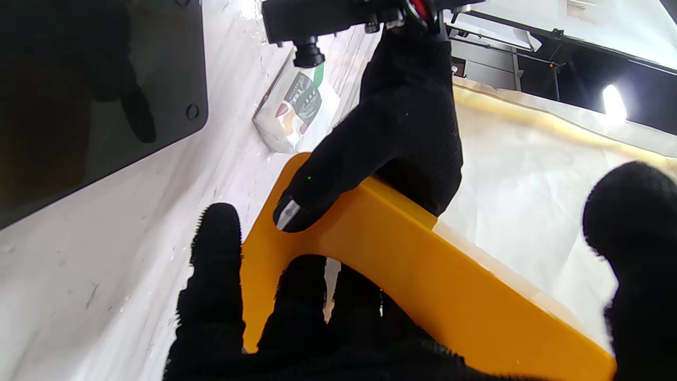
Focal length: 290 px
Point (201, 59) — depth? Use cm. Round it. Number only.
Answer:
19
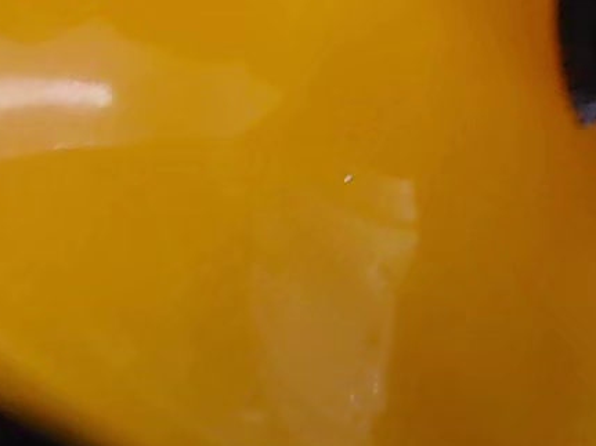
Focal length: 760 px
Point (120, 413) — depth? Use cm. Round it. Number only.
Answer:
7
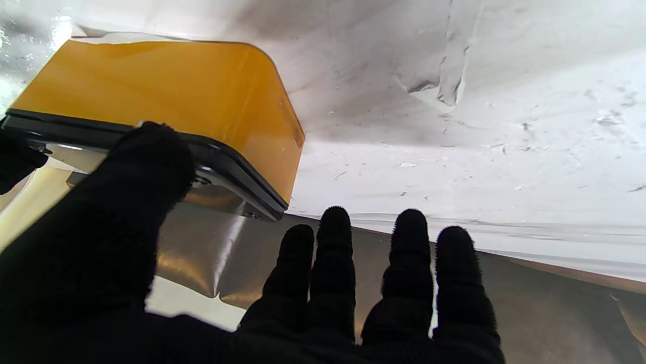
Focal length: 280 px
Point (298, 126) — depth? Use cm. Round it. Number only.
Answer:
21
